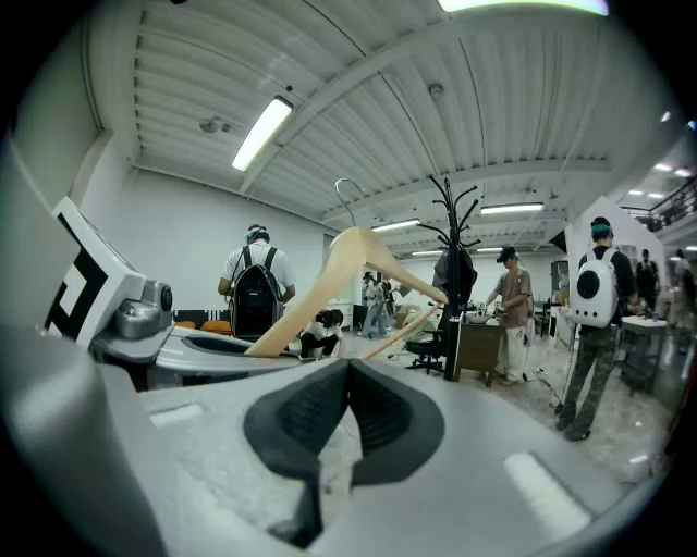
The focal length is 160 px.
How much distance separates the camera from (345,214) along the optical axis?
3.539 metres

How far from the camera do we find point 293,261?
135.57 inches

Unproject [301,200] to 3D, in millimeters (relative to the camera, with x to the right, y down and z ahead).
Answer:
(-1049, -1665, 3289)

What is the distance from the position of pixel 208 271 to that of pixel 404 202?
3.930 metres

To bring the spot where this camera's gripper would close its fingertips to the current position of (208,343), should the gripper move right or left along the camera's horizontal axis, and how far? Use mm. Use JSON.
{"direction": "left", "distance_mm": 112}

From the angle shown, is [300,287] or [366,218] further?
[366,218]

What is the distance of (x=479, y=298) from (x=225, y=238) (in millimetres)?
6510

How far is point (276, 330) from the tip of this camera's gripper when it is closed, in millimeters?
56

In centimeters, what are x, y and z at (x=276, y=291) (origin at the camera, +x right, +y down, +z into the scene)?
(-50.1, 9.1, 106.3)

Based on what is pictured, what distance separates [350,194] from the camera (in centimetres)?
304.9

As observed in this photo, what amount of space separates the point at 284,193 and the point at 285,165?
0.820 m

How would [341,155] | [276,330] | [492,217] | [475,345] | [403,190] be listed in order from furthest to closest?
1. [492,217]
2. [403,190]
3. [341,155]
4. [475,345]
5. [276,330]

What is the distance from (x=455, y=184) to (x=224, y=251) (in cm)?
396.0

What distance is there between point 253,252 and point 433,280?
1215 mm

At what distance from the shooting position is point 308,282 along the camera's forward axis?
3.704 meters

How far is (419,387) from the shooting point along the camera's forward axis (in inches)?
2.49

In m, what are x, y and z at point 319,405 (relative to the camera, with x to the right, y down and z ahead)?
(-0.016, 0.070, 0.076)

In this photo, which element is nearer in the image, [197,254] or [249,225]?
[197,254]

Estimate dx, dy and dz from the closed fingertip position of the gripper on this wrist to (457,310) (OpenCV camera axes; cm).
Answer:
(55.5, 11.4, 63.2)

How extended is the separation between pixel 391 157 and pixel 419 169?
20.53 inches

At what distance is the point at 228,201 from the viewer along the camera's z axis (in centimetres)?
245.1

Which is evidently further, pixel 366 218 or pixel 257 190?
pixel 366 218

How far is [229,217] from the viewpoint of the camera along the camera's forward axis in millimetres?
2488

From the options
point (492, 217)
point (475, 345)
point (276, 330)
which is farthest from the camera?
point (492, 217)

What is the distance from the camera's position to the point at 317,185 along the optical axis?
2.757 metres

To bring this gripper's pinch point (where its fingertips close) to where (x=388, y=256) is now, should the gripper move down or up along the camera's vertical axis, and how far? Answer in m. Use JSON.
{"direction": "up", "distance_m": 0.081}

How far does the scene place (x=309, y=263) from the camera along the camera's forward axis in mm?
3745
